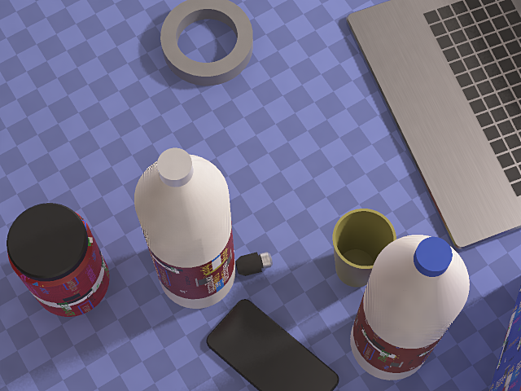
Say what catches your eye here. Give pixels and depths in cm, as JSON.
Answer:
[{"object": "cup", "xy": [360, 244], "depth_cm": 113.4}]

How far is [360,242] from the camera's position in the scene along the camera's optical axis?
112.8 cm

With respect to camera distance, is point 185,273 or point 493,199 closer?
point 185,273

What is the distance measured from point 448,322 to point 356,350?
0.21 meters

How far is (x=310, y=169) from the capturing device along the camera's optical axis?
46.72 inches

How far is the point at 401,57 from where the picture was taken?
122.8 centimetres

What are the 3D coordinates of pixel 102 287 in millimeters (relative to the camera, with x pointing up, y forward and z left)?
(-101, 1101, 175)

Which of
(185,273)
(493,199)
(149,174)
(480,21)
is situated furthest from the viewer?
(480,21)

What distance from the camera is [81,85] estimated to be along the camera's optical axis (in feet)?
4.03

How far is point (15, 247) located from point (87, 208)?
179mm

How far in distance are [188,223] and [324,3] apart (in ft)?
1.59

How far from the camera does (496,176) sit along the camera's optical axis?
1.17 m

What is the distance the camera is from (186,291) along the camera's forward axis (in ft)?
3.48

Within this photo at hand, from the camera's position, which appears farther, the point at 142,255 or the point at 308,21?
the point at 308,21

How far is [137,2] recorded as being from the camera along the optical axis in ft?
4.17

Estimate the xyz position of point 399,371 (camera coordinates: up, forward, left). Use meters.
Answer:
(-0.184, 1.048, -0.146)

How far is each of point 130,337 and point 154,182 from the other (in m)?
0.29

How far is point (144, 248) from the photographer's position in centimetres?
115.1
